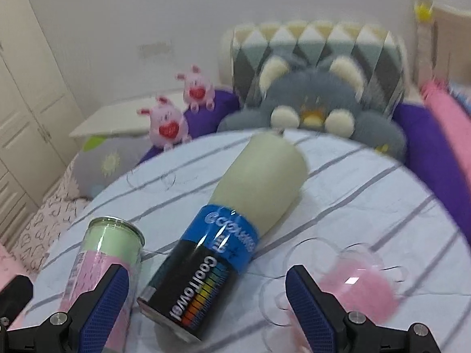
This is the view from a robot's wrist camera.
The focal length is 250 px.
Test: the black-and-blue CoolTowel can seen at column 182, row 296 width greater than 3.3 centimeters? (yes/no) Yes.
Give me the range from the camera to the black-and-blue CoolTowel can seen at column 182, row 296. Roughly 17.5 centimeters.
